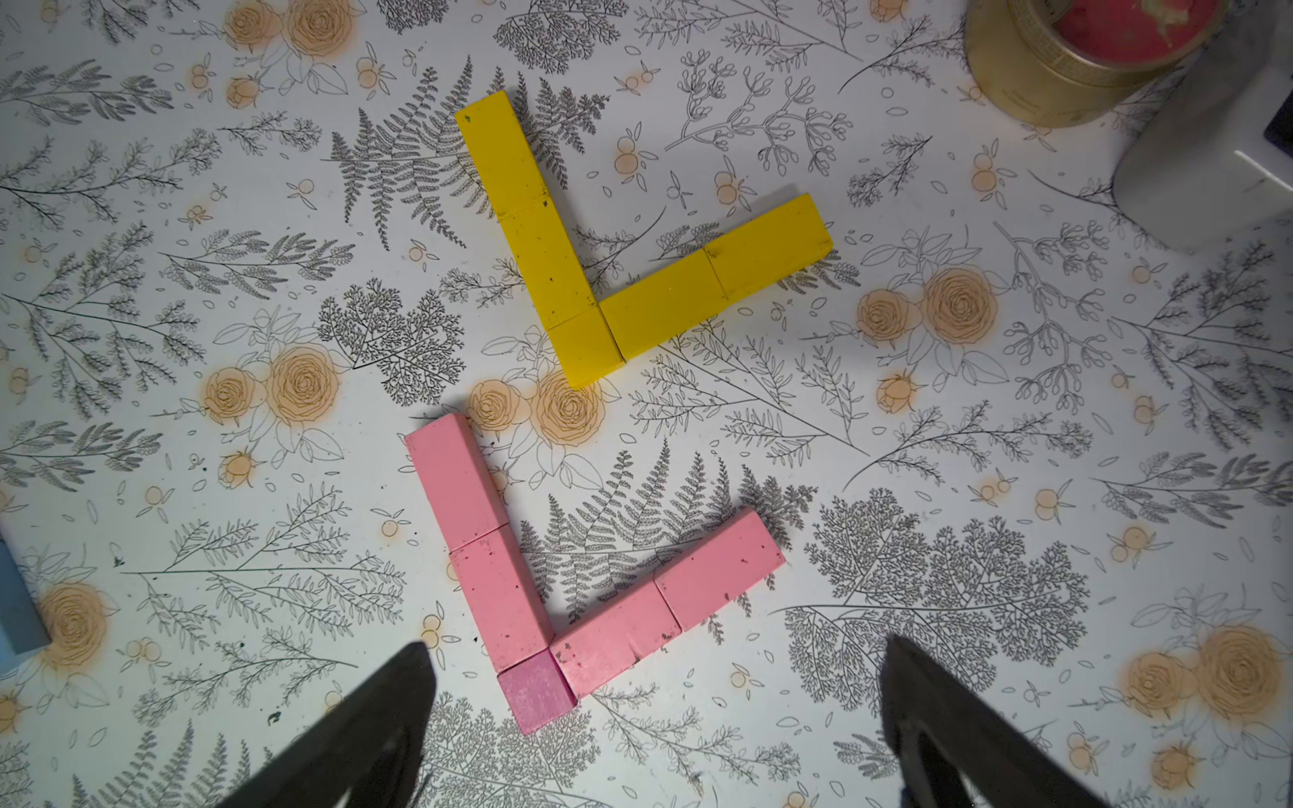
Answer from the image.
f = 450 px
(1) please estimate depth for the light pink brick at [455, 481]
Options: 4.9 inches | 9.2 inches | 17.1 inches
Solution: 9.2 inches
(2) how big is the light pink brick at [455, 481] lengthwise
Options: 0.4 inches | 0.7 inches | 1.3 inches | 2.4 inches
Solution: 2.4 inches
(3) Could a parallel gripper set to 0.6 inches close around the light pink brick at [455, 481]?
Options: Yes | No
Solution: No
